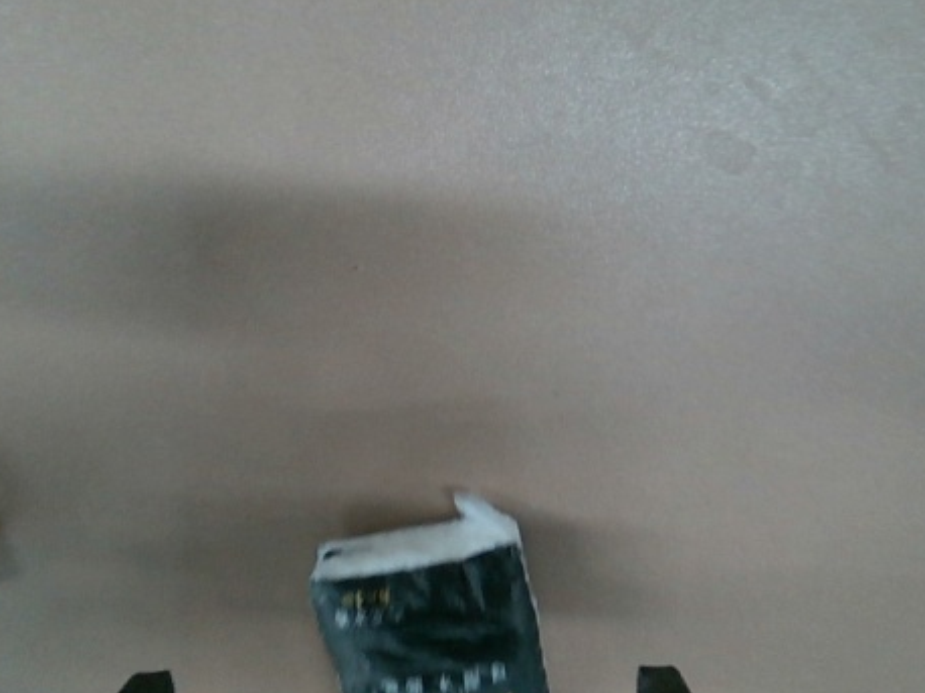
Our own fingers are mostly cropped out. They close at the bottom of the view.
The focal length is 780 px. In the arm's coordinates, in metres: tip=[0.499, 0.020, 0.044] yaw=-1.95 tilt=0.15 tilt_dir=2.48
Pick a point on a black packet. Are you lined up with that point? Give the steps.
Black packet: pixel (439, 689)
Spot straight below the gripper: (416, 630)
Error right in the picture: about 0.005 m
Error up in the picture: about -0.015 m
Picture right, in the arm's axes = (cos(yaw), sin(yaw)) = (cos(-1.95), sin(-1.95)) = (-0.370, -0.929)
Picture up, in the arm's axes = (-sin(yaw), cos(yaw)) = (0.929, -0.370)
Move = error right * picture right + error up * picture up = 0.005 * (-0.370, -0.929) + (-0.015) * (0.929, -0.370) = (-0.016, 0.001) m
Target = tip + move = (0.499, 0.020) + (-0.016, 0.001) = (0.483, 0.021) m
Length of the move = sqrt((-0.016)^2 + 0.001^2) = 0.016 m
Lined up (within 0.02 m)? 0.016 < 0.02, so yes
